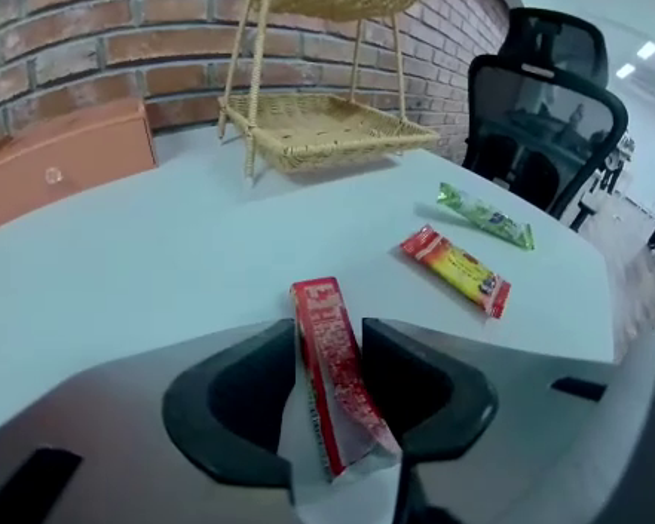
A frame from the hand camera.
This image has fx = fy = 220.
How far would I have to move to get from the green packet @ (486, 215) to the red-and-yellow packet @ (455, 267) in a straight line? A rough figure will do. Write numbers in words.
Eighty-two millimetres
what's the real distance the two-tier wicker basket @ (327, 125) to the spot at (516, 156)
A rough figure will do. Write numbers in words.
Six hundred fifty-eight millimetres
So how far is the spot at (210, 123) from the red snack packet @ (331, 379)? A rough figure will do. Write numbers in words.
Four hundred forty-one millimetres
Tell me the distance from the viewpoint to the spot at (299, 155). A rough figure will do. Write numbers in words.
One hundred fifty-three millimetres
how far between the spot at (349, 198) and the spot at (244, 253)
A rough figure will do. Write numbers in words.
One hundred fourteen millimetres
